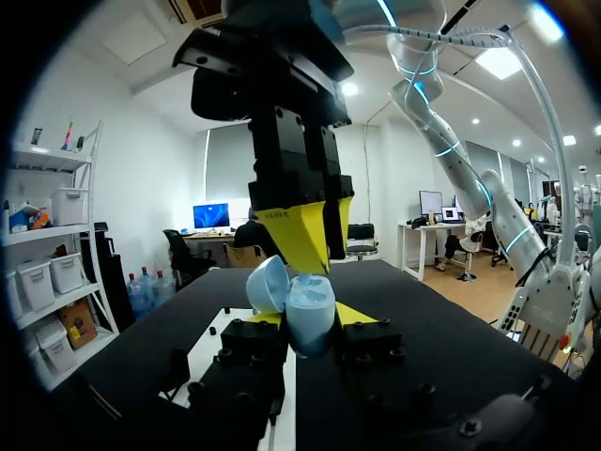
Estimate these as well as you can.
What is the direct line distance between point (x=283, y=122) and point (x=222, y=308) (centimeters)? about 42.1 centimeters
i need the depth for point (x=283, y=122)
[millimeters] about 70 millimeters
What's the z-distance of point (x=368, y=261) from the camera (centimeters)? about 73.3 centimeters
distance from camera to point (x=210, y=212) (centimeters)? about 256.3 centimeters
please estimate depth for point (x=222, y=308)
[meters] about 0.381 meters
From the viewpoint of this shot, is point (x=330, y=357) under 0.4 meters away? yes
